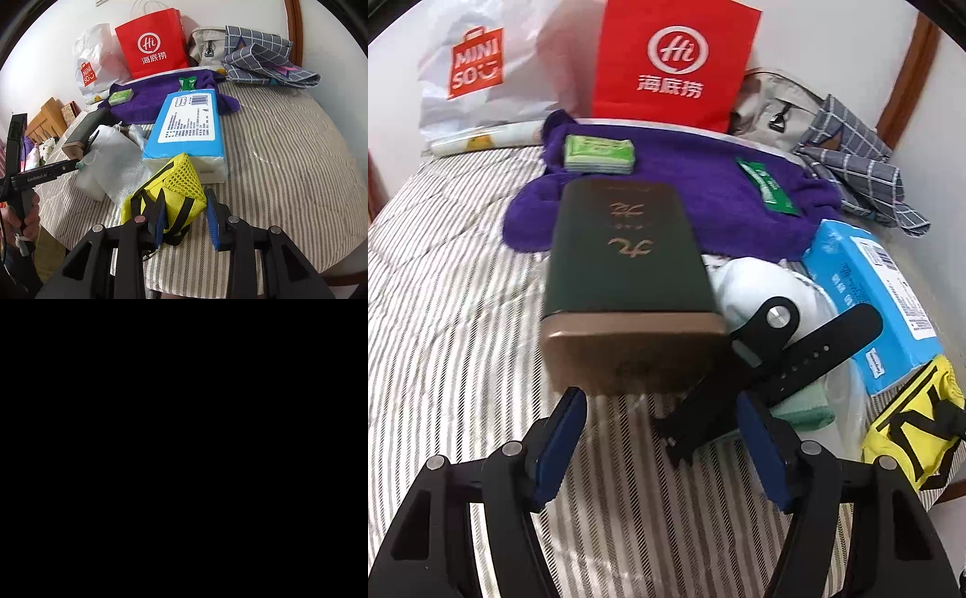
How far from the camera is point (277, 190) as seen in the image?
0.15 m

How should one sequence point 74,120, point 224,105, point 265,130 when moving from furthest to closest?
point 74,120 > point 224,105 > point 265,130

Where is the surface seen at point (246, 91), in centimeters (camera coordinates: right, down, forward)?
(15.6, -17.1, 32.2)

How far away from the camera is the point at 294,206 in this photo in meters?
0.14

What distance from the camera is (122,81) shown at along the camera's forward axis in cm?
48.3

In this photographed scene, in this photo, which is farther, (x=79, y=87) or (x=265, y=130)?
(x=79, y=87)

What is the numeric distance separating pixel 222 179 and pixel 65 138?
53.9cm

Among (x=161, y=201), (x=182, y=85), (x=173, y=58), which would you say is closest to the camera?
(x=161, y=201)

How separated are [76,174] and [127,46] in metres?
0.47

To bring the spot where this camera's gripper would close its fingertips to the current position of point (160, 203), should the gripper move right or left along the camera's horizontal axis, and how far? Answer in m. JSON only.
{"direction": "left", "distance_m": 0.019}

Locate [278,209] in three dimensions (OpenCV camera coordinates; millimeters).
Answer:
(113, 65, 140)

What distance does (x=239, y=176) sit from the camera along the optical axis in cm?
18.0

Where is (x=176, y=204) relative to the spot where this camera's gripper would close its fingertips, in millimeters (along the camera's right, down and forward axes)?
(-9, -2, -29)

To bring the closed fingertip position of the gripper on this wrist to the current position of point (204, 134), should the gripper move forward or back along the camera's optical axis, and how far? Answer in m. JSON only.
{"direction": "forward", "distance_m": 0.023}

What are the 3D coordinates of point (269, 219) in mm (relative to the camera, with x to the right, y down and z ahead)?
(98, 74, 137)

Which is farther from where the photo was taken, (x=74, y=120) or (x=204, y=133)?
(x=74, y=120)

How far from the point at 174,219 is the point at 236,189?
10.1cm

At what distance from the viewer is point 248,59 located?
0.24 metres

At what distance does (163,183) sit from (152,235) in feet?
0.17

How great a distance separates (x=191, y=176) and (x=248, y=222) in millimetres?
96

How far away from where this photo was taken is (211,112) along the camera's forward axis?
17.9cm

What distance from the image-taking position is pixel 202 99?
0.669 ft

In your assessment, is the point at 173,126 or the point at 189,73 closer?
the point at 173,126

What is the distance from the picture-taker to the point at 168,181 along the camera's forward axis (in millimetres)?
107

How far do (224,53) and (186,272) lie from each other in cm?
54.4

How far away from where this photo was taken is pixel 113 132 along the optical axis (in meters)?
0.20

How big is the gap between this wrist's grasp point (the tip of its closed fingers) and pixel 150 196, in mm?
35
